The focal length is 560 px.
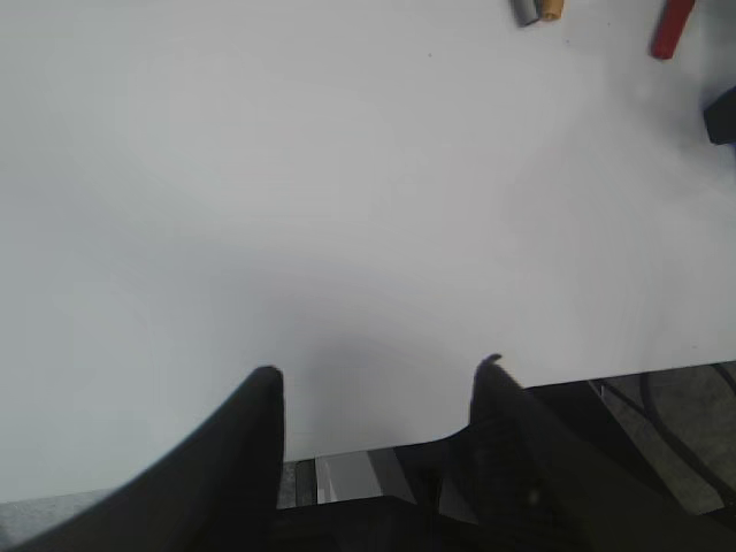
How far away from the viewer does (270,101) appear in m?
0.30

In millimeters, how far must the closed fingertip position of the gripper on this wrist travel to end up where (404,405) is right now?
218

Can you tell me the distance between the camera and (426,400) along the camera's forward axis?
0.33 m

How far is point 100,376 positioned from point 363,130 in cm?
19.3

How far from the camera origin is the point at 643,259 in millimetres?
348

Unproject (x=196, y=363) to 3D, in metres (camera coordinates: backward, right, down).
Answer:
(-0.309, -0.094, 0.058)

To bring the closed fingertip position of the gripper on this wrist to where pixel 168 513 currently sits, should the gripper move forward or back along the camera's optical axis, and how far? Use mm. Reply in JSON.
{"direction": "back", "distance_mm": 52}

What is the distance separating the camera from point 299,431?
1.057ft

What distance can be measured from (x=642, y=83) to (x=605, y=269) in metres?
0.11

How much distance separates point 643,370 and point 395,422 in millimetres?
159

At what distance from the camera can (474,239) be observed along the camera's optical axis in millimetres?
329

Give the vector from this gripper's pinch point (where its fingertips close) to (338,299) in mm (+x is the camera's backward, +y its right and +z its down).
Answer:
(-199, -19, -8)

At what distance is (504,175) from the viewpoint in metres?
0.33

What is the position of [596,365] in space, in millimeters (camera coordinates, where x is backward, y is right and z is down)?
(-348, 140, 66)

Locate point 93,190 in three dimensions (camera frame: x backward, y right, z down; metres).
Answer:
(-0.293, -0.141, -0.035)

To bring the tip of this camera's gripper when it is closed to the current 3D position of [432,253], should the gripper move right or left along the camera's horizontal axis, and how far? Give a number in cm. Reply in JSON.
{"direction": "right", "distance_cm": 3.5}

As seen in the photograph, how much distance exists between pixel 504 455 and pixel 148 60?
0.27 metres

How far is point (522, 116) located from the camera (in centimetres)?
32.8

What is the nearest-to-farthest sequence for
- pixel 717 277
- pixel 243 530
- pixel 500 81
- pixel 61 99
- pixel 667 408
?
pixel 243 530
pixel 61 99
pixel 500 81
pixel 717 277
pixel 667 408

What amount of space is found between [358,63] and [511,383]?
242 mm

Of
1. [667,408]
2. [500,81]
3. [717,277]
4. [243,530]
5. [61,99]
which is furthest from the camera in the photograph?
[667,408]

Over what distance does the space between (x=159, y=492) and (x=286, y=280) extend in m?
0.24

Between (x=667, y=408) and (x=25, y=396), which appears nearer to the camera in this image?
(x=25, y=396)

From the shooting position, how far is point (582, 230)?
340 mm

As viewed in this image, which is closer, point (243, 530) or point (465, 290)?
point (243, 530)

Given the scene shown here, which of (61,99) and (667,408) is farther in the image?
(667,408)

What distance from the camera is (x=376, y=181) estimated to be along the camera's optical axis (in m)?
0.32
